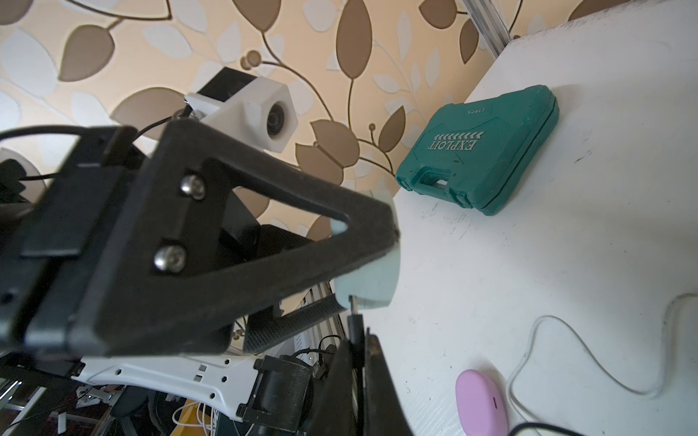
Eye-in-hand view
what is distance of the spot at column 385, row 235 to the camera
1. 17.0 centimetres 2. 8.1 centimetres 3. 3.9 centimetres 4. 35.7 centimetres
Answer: 2
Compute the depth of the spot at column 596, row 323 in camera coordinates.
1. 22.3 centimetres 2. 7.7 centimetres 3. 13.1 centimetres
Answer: 1
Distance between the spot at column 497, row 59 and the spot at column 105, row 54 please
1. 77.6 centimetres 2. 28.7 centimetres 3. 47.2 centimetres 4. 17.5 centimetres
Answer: 1
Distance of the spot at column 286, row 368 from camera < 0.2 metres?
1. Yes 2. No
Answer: 2
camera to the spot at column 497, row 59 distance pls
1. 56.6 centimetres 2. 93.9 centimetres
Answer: 1
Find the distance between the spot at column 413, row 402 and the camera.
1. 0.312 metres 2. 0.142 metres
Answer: 1
